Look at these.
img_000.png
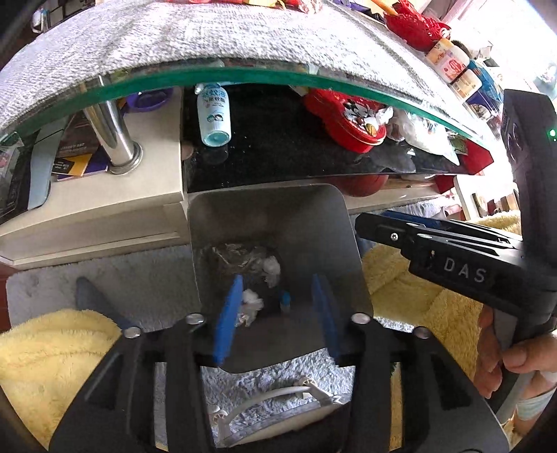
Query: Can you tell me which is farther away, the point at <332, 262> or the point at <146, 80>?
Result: the point at <332, 262>
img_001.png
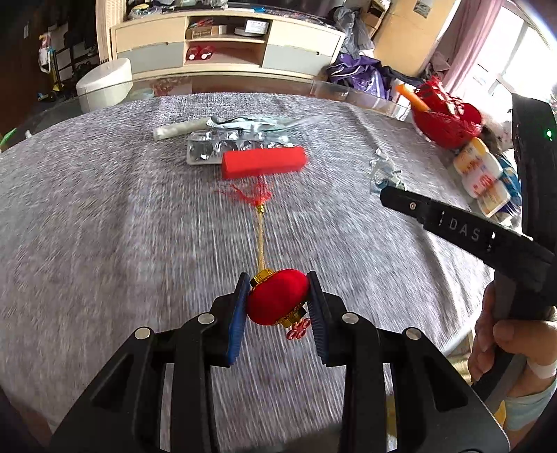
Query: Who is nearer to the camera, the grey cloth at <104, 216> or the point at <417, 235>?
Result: the grey cloth at <104, 216>
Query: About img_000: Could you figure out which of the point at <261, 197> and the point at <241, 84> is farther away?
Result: the point at <241, 84>
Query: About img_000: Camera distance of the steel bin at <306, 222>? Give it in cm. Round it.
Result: 25 cm
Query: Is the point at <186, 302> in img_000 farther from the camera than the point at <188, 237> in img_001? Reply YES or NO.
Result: YES
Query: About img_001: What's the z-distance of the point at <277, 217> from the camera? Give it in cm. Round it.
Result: 18 cm
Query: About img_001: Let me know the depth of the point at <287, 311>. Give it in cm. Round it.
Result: 9 cm
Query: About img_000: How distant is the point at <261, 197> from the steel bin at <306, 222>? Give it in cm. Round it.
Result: 6 cm
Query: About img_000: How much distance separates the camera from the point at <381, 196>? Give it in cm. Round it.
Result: 53 cm
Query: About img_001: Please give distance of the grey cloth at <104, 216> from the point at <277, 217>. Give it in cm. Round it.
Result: 16 cm
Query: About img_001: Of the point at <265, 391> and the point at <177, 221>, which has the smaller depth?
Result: the point at <265, 391>
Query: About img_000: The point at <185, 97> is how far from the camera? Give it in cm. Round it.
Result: 28 cm
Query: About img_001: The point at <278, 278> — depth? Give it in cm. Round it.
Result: 10 cm
